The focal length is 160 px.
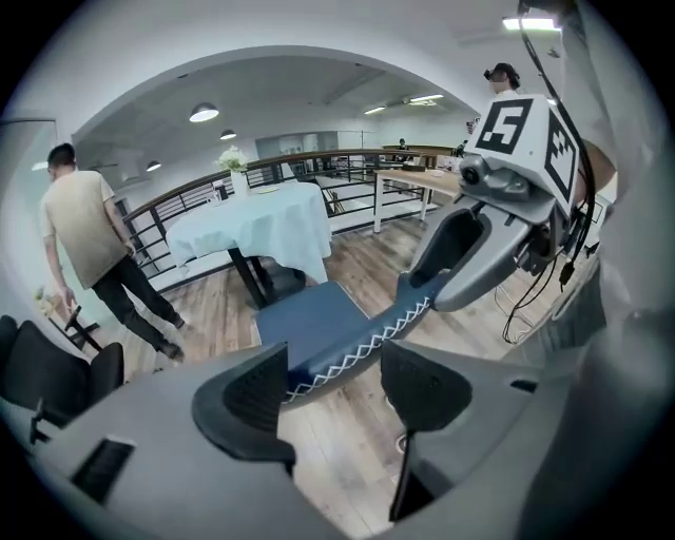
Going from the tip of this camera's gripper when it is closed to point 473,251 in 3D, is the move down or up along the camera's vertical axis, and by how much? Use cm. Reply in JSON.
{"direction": "up", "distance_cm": 6.6}

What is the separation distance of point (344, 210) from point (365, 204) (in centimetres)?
37.9

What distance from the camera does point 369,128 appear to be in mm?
5368

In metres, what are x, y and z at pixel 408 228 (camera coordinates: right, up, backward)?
(0.984, 0.539, -2.050)

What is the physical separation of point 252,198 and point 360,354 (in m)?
1.07

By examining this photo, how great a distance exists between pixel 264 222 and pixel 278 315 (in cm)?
38.2

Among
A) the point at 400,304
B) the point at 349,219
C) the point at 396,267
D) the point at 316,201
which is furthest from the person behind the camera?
the point at 349,219

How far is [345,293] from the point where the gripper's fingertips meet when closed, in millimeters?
576

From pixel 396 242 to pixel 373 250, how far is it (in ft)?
1.09

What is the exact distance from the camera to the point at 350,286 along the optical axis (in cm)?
131.3

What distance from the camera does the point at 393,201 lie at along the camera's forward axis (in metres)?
2.37

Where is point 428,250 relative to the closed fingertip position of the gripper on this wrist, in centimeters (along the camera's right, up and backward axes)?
(9.0, 7.2, -4.7)

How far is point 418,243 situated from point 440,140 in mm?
5613

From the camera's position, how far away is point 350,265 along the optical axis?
1.53m

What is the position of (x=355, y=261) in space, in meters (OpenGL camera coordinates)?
(0.190, 0.066, -1.576)

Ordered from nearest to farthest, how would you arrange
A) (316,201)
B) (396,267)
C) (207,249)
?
(207,249) → (316,201) → (396,267)

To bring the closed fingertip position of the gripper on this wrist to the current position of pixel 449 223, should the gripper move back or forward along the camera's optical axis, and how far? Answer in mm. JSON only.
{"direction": "forward", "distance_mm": 38}

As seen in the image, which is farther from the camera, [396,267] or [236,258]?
[396,267]

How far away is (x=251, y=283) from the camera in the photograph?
1017 millimetres

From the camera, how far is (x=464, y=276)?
0.10 meters

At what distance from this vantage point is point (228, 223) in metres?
0.55

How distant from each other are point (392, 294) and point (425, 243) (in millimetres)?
1113

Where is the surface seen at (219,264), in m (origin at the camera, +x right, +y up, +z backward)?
(-1.340, 0.039, -1.598)

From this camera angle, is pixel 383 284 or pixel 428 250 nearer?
pixel 428 250

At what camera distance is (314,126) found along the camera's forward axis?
4927mm

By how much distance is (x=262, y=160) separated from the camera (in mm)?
1345
